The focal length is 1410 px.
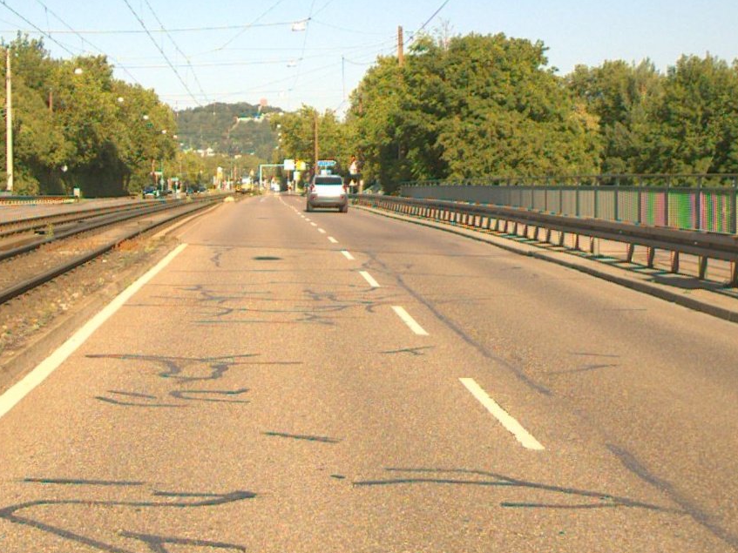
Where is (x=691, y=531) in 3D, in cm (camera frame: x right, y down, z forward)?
(145, 109, 650)

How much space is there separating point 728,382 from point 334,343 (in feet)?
12.5

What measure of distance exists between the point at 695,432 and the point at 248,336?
584 centimetres

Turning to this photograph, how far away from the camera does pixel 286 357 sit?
1221 cm

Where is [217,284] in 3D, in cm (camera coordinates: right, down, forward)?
(-211, 11, 1952)

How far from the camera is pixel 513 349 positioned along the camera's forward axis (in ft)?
42.7

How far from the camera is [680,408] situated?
9.81 metres

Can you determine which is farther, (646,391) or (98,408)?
(646,391)

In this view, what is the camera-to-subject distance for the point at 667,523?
6.49 meters

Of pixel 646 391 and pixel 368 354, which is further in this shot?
pixel 368 354

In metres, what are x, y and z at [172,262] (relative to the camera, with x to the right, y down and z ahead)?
(-3.39, -0.23, 24.25)

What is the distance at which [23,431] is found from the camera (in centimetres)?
846

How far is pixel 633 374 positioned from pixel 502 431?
2.92 metres

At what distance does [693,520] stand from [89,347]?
7.42 metres

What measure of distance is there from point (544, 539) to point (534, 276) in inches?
611

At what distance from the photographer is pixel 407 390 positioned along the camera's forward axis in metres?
10.4

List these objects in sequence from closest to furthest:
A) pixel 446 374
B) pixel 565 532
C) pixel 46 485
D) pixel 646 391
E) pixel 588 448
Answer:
pixel 565 532 < pixel 46 485 < pixel 588 448 < pixel 646 391 < pixel 446 374

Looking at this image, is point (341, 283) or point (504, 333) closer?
point (504, 333)

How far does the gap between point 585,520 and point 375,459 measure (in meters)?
1.67

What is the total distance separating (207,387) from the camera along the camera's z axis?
10.5 metres

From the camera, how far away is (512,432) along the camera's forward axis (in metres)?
8.70

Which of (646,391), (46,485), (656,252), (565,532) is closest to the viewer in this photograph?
(565,532)

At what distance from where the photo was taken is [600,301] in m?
17.8
